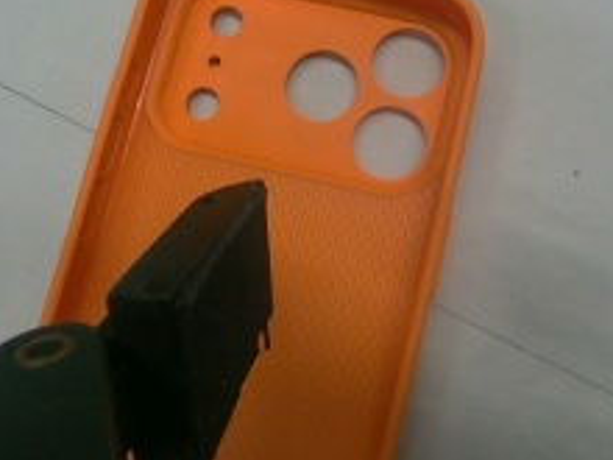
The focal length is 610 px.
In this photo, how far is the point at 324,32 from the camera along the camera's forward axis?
14.1 cm

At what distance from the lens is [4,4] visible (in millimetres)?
158

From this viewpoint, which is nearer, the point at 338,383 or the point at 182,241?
the point at 182,241

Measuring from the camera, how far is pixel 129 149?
14.4 cm

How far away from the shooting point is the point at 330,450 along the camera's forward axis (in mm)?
132

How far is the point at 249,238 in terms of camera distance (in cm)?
9.1

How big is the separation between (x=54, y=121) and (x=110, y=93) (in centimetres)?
2.3

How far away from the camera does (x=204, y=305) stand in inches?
2.92

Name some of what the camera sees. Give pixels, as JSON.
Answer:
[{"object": "case", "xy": [280, 204]}]

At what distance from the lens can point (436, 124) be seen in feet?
0.441

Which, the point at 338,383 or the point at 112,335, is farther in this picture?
the point at 338,383

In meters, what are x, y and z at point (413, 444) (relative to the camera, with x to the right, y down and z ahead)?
(0.023, 0.046, 0.130)

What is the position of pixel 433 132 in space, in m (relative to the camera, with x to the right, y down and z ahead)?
(0.029, -0.022, 0.134)

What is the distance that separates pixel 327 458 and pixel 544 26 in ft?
0.359

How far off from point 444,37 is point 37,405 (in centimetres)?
11.0

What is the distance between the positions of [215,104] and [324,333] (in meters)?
0.059

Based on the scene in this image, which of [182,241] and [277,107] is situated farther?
[277,107]

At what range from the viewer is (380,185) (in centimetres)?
13.5
